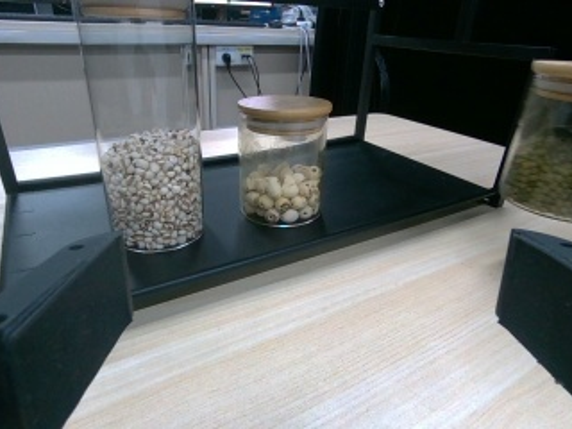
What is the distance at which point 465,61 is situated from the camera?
3.545 ft

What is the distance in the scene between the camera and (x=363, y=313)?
0.23 m

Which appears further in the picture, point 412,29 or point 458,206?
point 412,29

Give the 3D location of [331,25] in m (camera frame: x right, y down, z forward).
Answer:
(0.179, -0.743, 1.526)

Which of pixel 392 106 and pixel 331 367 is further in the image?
pixel 392 106

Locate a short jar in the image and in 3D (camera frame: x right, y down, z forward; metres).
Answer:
[283,161], at (-0.002, -0.039, 0.288)

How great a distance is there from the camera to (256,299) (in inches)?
9.24

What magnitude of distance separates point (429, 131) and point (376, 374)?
1.907ft

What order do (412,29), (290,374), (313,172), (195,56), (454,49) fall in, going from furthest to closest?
1. (412,29)
2. (454,49)
3. (313,172)
4. (195,56)
5. (290,374)

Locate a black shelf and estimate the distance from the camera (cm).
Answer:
[369, 192], 38.5 cm

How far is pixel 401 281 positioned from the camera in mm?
261

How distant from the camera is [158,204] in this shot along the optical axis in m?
0.24

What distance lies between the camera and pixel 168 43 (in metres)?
0.21

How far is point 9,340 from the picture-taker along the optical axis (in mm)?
57

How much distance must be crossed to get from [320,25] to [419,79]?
1.653 feet

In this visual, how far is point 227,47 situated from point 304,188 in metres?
1.84

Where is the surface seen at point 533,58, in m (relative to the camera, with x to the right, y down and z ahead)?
(0.202, -0.127, 0.315)

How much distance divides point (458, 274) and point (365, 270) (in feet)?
0.22

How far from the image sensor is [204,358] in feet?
0.62
